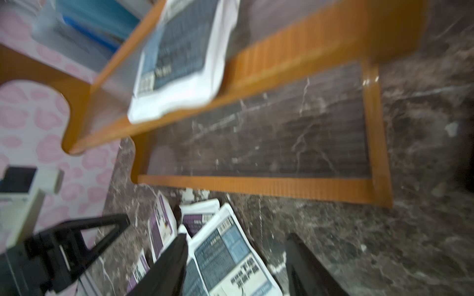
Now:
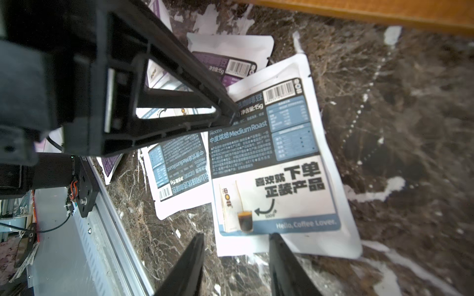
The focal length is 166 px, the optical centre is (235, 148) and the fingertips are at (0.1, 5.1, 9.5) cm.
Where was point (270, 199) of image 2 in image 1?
[241, 288]
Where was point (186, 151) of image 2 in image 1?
[192, 280]
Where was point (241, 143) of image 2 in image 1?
[216, 261]
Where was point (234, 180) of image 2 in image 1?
[220, 286]
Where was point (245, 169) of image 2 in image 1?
[223, 276]
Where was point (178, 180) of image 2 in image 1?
out of view
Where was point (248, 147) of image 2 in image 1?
[220, 262]
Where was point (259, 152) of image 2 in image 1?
[228, 264]
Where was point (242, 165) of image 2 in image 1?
[221, 275]
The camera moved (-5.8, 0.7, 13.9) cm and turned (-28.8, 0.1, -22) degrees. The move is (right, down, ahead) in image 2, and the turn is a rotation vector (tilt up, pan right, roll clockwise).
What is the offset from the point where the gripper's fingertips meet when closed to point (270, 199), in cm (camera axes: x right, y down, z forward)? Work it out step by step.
Same point in image 1: (241, 288)
Lens distortion: small
With the camera's turn undone = (241, 288) rotated by (28.8, -0.1, 22) degrees = (212, 177)
Parallax in x = 212 - 270 = -58 px
Pixels from centre = 212 - 235 = -23 px
Depth = (focal length * move right - pixels from centre * move ahead) / parallax = (166 * (-5.8) - (-23) * 13.9) / (-58) = (-962.8 - (-319.7)) / (-58) = -643.1 / (-58) = 11.1 cm
Right of the camera ≈ 2.4 cm
Down from the camera ≈ 3.2 cm
Offset = (right, down, depth) - fingertips = (2.4, 3.2, 11.1) - (0.1, 5.1, 9.5) = (2.3, -1.9, 1.6) cm
Would the fingertips close on that exact spot? no
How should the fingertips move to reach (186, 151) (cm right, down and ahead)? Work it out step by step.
Same point in image 1: (192, 280)
Lens distortion: small, but non-square pixels can throw off triangulation
Estimated depth ≈ 16.4 cm
Right of the camera = (x - centre x) * depth / focal length = (186 - 235) * 16.4 / 166 = -4.8 cm
Down from the camera = (y - centre y) * depth / focal length = (151 - 148) * 16.4 / 166 = 0.3 cm
Offset = (right, down, depth) - fingertips = (-4.8, 0.3, 16.4) - (0.1, 5.1, 9.5) = (-4.9, -4.8, 6.9) cm
Would the fingertips close on that exact spot? no
